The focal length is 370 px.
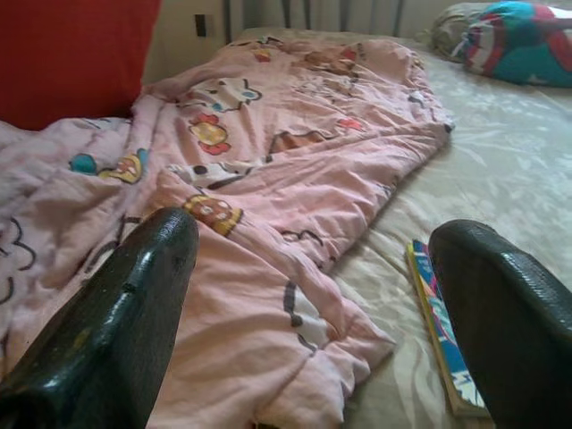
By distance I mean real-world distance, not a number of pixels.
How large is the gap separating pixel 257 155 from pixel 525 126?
0.642 metres

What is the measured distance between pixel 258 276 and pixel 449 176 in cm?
46.0

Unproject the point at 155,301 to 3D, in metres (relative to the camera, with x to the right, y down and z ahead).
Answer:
(-0.026, 0.017, 0.071)

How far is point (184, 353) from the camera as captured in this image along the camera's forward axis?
296mm

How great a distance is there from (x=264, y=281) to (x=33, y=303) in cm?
23.3

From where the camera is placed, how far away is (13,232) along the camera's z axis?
1.232 feet

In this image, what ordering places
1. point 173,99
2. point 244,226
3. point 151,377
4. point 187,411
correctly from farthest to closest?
1. point 173,99
2. point 244,226
3. point 187,411
4. point 151,377

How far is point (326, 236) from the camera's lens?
17.08 inches

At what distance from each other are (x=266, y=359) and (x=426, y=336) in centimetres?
19.2

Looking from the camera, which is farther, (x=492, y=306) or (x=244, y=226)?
(x=244, y=226)

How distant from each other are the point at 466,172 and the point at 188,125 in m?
0.530

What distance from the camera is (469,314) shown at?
3.25 inches

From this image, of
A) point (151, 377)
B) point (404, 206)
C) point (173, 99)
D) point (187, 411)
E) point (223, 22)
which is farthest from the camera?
point (223, 22)

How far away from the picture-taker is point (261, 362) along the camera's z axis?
0.285 metres

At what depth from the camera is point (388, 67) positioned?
1.010 m

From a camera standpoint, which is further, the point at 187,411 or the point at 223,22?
the point at 223,22

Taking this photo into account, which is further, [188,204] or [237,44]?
[237,44]

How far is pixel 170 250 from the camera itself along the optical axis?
81mm

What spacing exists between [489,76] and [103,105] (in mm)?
1062

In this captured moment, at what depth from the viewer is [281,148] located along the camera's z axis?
650mm

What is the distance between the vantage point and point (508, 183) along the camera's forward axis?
63.8 centimetres

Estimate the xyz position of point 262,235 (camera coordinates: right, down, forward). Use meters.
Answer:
(-0.027, 0.019, 0.368)

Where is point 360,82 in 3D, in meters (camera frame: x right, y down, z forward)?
(0.192, -0.360, 0.962)
